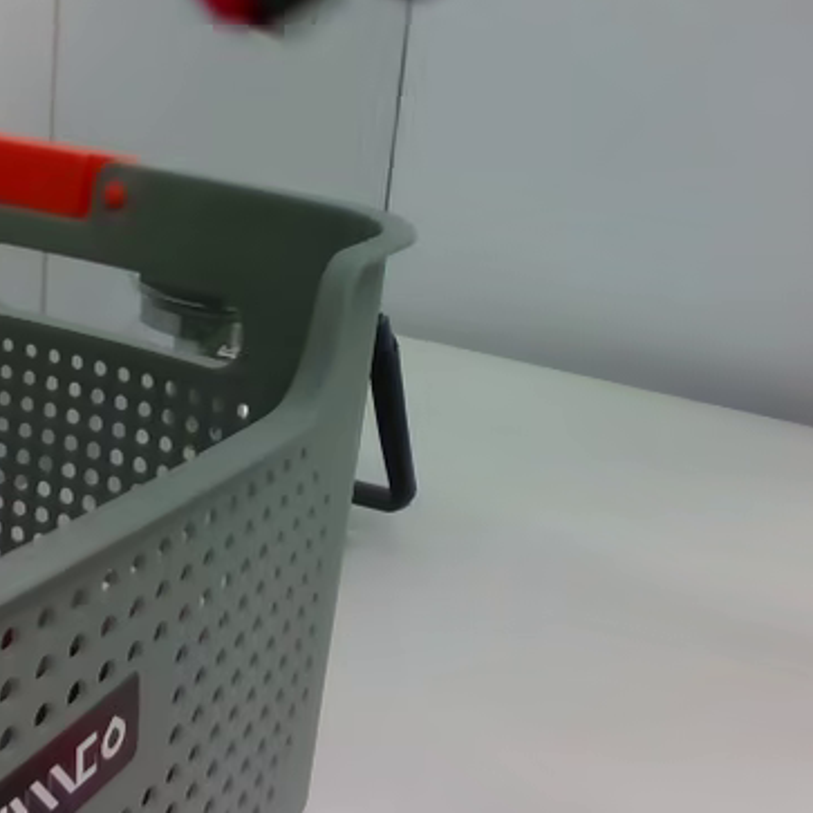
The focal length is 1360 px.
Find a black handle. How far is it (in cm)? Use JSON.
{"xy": [390, 498], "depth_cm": 63.7}
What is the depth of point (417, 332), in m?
1.02
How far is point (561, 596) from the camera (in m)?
0.61
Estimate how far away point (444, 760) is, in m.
0.48
